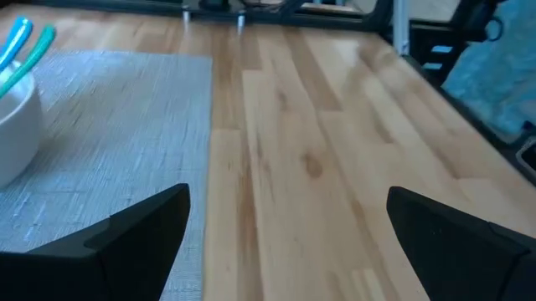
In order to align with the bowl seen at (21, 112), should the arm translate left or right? left
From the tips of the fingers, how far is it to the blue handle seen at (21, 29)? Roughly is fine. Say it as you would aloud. twenty-eight centimetres
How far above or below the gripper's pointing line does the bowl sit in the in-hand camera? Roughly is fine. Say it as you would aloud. up by two centimetres
